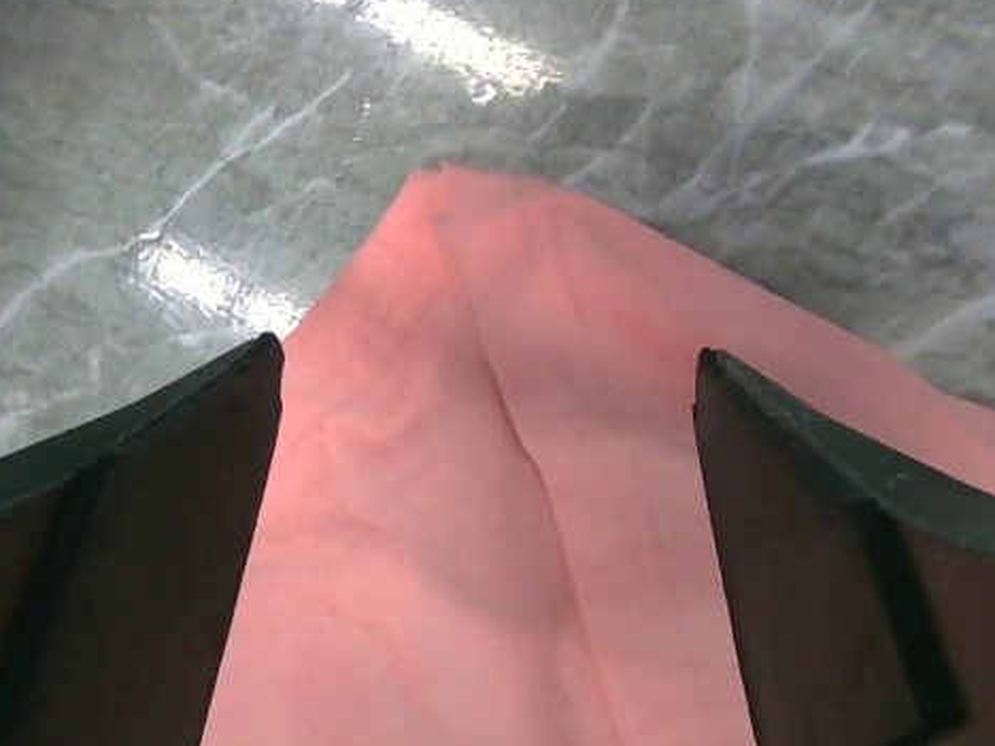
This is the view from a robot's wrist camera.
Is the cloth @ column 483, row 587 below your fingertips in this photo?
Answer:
Yes
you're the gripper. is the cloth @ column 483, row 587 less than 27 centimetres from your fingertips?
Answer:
Yes
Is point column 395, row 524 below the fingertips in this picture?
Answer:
Yes
